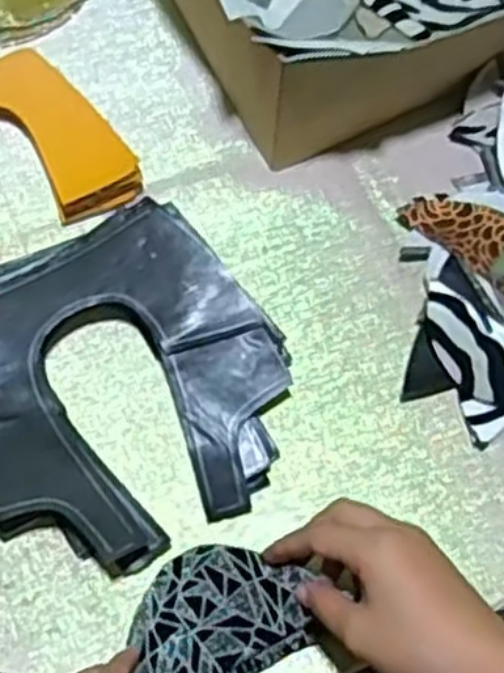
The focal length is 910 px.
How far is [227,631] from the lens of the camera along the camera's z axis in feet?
1.58

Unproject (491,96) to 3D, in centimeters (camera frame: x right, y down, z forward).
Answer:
(15.9, -16.0, 60.8)

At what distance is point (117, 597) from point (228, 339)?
0.515 feet

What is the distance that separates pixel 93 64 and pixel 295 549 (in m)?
0.36

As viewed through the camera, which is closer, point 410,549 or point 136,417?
point 410,549

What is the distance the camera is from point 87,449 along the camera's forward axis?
0.52 metres

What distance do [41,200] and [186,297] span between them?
5.08 inches

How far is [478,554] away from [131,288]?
0.818 ft

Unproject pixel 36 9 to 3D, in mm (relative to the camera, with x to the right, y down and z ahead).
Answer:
(-151, -229, 636)

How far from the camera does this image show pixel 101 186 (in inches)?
21.70

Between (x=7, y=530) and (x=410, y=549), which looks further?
(x=7, y=530)

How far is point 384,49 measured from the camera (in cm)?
50.3

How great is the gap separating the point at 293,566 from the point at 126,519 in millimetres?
93

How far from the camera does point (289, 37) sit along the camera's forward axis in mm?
506

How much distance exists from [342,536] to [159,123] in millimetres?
311

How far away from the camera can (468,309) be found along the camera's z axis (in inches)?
21.16

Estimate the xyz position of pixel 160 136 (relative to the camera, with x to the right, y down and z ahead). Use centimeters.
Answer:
(-6.1, -13.3, 60.8)

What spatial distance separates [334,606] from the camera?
1.441ft

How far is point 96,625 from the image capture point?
496mm

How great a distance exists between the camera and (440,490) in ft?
1.74
